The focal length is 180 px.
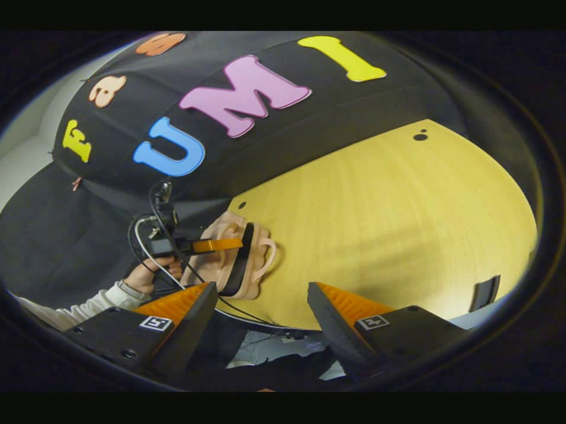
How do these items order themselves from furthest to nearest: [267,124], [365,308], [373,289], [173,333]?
[267,124], [373,289], [365,308], [173,333]

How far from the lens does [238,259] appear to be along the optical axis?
0.453 m

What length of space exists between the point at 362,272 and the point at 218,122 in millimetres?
681

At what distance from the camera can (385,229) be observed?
355mm

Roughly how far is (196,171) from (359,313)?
823 mm

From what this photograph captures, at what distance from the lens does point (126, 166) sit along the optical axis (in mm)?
572

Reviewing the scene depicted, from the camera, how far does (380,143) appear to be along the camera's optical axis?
0.544 meters

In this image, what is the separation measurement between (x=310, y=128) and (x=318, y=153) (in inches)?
5.36

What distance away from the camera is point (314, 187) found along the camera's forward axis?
0.612 meters

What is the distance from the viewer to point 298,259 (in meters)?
0.453

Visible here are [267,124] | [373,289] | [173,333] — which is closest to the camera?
[173,333]

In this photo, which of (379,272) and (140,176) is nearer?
(379,272)

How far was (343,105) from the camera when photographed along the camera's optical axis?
18.85 inches

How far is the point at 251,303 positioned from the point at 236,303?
0.198 feet

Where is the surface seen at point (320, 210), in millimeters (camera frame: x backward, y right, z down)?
(-525, 113, -7)

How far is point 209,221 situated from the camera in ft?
3.122

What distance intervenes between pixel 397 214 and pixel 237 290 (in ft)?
1.450

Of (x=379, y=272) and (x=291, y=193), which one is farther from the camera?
(x=291, y=193)

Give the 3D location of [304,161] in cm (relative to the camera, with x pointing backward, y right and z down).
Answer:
(-73.3, 9.6, -24.3)

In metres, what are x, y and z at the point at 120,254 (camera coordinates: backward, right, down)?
(-0.683, -0.953, 0.267)

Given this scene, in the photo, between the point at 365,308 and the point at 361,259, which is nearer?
the point at 365,308

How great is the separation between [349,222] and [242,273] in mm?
310

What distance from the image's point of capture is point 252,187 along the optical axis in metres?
0.861
